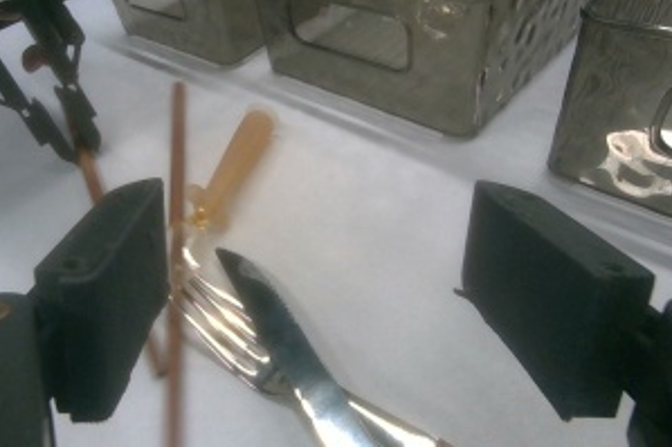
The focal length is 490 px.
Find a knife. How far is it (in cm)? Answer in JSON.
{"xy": [320, 394], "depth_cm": 16.9}
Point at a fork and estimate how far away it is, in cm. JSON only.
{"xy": [210, 306], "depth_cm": 20.5}
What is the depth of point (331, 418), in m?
0.163
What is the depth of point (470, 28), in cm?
20.8
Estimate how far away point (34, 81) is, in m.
0.395
